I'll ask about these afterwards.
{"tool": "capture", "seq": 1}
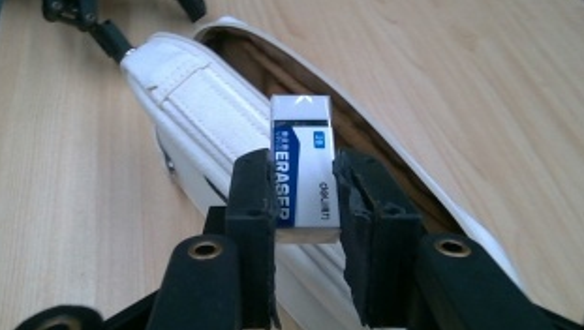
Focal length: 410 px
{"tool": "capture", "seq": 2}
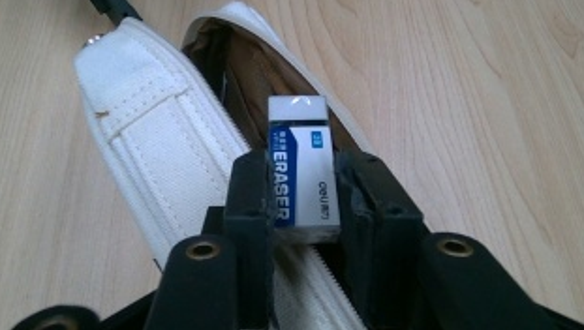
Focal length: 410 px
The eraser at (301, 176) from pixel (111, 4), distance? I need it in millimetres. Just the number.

188

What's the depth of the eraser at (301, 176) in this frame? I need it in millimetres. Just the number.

99

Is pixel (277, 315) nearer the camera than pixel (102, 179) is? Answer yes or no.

yes

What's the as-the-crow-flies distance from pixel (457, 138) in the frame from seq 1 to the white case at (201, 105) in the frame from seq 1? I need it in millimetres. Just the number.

224

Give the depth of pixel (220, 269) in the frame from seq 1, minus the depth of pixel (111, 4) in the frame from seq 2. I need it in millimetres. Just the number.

-160

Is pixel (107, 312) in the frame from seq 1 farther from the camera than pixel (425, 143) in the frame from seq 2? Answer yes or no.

no

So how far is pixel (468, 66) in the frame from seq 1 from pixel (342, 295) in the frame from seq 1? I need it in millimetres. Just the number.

302

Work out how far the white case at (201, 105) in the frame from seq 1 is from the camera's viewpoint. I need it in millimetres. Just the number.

178

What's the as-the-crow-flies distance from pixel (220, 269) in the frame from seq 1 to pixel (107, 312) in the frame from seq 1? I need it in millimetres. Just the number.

189

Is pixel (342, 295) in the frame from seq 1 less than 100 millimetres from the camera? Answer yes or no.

no

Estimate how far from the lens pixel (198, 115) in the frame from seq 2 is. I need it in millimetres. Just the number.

124

